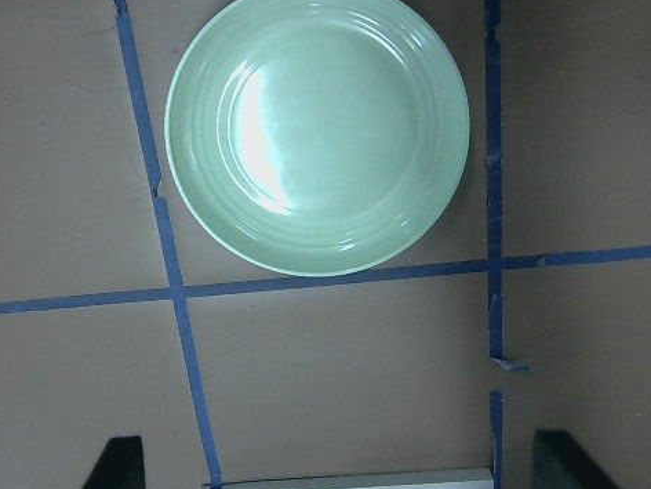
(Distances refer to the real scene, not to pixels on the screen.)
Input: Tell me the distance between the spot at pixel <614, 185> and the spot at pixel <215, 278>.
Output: I'd say 29.3 centimeters.
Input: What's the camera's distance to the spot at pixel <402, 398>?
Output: Close to 52.8 centimeters.
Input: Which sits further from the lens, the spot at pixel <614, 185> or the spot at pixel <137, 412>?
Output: The farther one is the spot at pixel <137, 412>.
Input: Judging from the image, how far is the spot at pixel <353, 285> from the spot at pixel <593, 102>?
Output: It comes to 20.8 centimeters.
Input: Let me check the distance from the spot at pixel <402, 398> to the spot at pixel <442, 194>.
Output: 18.1 centimeters
